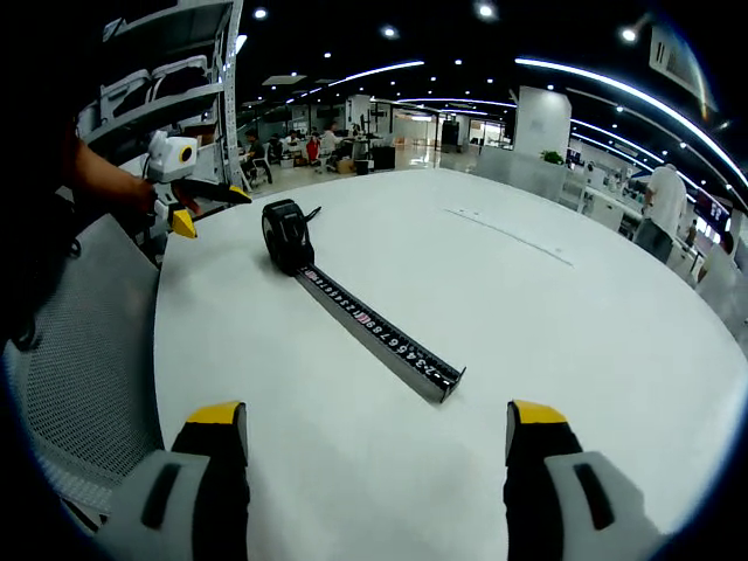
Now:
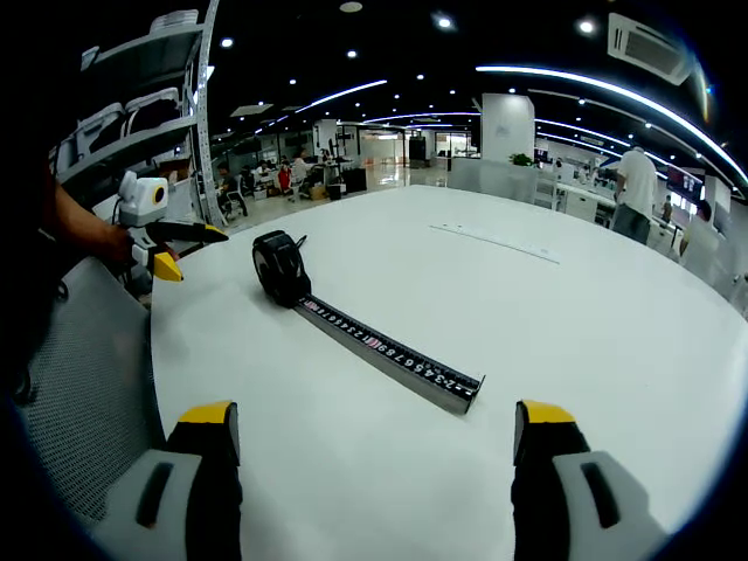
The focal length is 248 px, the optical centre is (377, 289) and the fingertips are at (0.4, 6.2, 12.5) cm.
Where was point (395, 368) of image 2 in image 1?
[380, 347]
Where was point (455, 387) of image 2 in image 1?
[434, 375]
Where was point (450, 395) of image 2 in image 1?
[428, 382]
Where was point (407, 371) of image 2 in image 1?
[390, 351]
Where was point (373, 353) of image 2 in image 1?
[361, 328]
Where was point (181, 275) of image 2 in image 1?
[195, 233]
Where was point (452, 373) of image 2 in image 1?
[434, 359]
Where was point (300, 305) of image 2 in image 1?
[301, 274]
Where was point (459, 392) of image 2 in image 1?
[438, 380]
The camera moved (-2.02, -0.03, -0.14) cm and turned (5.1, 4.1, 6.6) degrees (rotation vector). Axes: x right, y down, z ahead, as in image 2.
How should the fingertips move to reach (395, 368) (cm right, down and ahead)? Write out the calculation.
Same point in image 1: (380, 347)
Lens distortion: small
Corrected for the turn = (380, 347) rotated by (-5.1, -4.1, -6.6) degrees = (370, 371)
Parallax in x = 370 - 395 = -25 px
Pixels from centre = 370 - 377 = -7 px
Depth = (focal length * move right - pixels from centre * move ahead) / parallax = (248 * (-2.02) - (-7) * (-0.14)) / (-25) = (-500.96 - 0.98) / (-25) = -501.94 / (-25) = 20.1 cm
Right of the camera: about 1.5 cm
Down from the camera: about 6.7 cm
From the fingertips = (right, down, depth) - fingertips = (1.5, 6.7, 20.1) - (0.4, 6.2, 12.5) = (1.1, 0.5, 7.6) cm
Between the fingers? no
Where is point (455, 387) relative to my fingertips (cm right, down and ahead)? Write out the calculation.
Same point in image 1: (434, 375)
Lens distortion: too large to triangulate
Depth: about 16.8 cm
Right of the camera: about 5.8 cm
Down from the camera: about 7.4 cm
From the fingertips = (right, down, depth) - fingertips = (5.8, 7.4, 16.8) - (0.4, 6.2, 12.5) = (5.4, 1.2, 4.3) cm
Between the fingers? no
